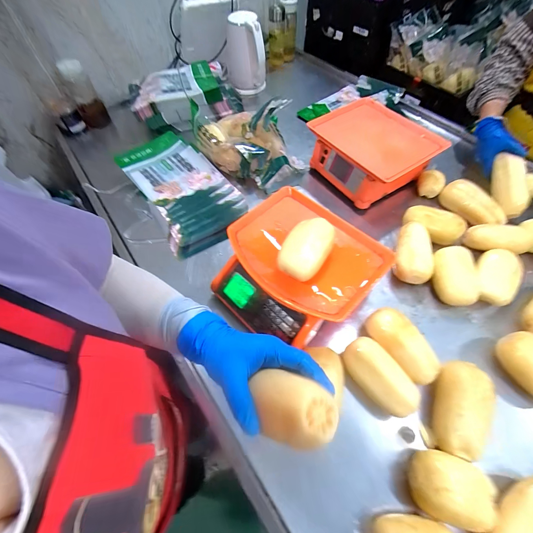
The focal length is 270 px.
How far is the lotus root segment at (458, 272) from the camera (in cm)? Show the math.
Opposite edges: (455, 246), (455, 306)
True size: about 13.4 cm
Size in the image = 306 - 246 = 60 px
Depth = focal length * true size / size in the image = 270 * 13.4 / 60 = 60.3 cm
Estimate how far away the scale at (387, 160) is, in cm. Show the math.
Opposite edges: (328, 112), (409, 182)
True size: about 30.4 cm
Size in the image = sqrt((409 - 328)^2 + (182 - 112)^2) = 107 px
Depth = focal length * true size / size in the image = 270 * 30.4 / 107 = 76.7 cm
